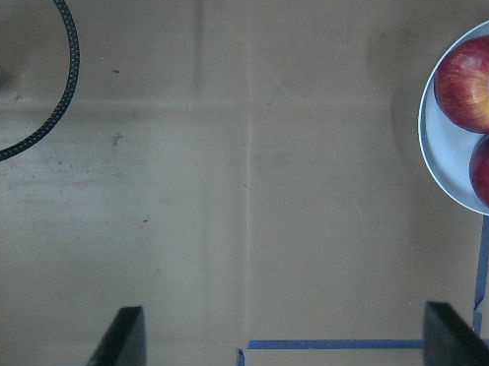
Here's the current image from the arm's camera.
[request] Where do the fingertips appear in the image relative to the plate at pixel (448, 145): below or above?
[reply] below
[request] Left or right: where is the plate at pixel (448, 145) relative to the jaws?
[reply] right
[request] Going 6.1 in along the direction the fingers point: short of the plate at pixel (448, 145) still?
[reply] yes
